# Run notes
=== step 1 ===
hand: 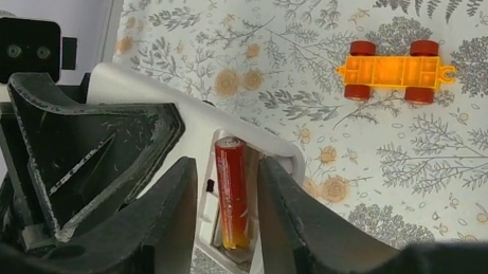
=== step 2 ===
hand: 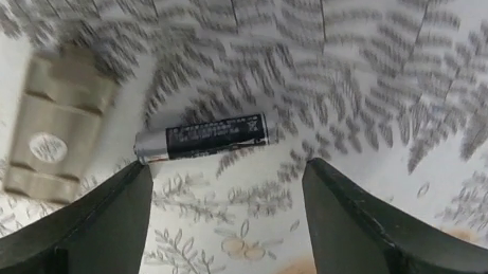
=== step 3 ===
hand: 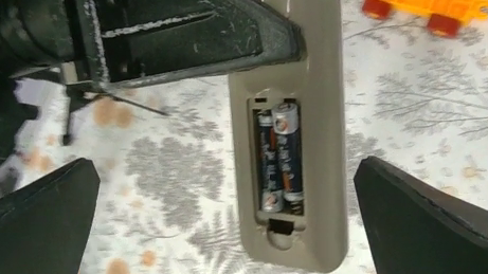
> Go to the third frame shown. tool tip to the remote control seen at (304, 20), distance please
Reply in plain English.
The distance separating the remote control seen at (304, 20) from the fingertips is 6.5 centimetres.
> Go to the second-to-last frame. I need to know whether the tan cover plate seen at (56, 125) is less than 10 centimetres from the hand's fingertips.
Yes.
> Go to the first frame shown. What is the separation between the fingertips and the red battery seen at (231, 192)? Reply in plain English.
The red battery seen at (231, 192) is located 1.5 centimetres from the end effector's fingertips.
